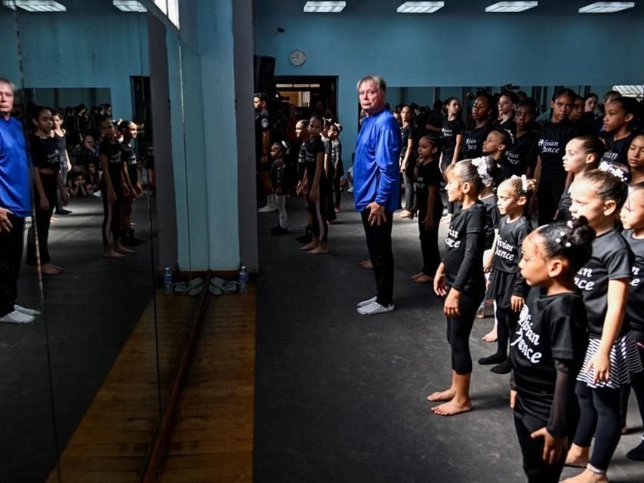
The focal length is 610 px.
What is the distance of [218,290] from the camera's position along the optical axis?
5.32m

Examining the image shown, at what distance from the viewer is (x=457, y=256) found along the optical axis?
3321 mm

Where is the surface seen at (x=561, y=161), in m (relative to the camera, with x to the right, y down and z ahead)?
(2.15, -0.72, 5.56)

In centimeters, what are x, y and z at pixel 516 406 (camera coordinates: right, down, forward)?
(71, 60, 226)

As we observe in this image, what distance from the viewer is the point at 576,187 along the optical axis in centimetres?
264

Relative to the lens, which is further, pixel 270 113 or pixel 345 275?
pixel 270 113

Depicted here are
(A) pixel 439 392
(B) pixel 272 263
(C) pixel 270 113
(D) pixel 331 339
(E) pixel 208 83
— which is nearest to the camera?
(A) pixel 439 392

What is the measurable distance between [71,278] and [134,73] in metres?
1.13

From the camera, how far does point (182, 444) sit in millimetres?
2965

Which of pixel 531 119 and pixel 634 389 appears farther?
pixel 531 119

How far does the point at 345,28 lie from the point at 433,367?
998 cm

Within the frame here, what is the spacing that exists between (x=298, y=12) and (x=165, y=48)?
9578 mm

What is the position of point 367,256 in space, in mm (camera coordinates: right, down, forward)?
(487, 159, 6641)

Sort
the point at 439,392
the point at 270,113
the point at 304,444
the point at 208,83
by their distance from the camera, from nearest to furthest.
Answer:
1. the point at 304,444
2. the point at 439,392
3. the point at 208,83
4. the point at 270,113

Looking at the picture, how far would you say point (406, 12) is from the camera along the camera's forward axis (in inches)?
490

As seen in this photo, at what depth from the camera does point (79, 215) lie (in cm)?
178

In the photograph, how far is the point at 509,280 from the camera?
145 inches

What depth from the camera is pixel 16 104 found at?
1.26 m

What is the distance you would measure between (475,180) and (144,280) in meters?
1.75

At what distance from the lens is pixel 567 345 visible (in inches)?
78.3

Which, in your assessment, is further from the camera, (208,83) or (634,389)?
(208,83)

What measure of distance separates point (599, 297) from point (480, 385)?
3.90ft

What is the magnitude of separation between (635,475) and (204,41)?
4.37m
